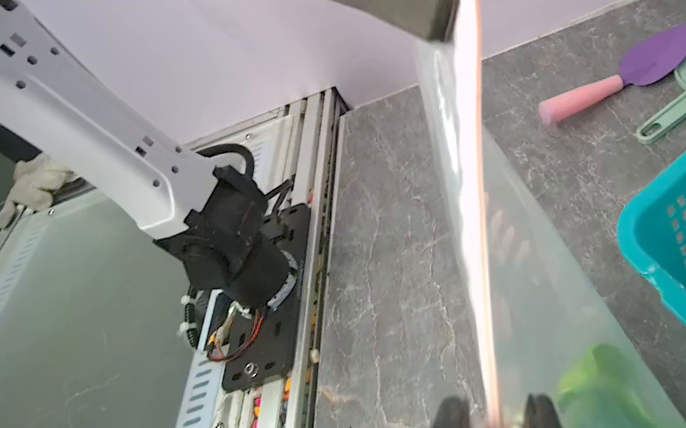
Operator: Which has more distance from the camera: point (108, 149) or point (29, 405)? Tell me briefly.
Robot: Seen from the camera, of point (29, 405) and point (108, 149) the further one is point (29, 405).
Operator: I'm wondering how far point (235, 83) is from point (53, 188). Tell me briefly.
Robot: The distance of point (53, 188) from point (235, 83) is about 37.4 centimetres.
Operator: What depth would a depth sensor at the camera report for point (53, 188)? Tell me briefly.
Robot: The camera is separated from point (53, 188) by 101.1 centimetres.
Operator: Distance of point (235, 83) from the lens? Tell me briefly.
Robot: Point (235, 83) lies at roughly 82.9 centimetres from the camera.
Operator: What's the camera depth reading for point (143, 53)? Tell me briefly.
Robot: Point (143, 53) has a depth from the camera of 80.8 centimetres.
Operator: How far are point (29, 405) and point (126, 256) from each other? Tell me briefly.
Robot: The segment joining point (29, 405) and point (126, 256) has a length of 17.6 centimetres.
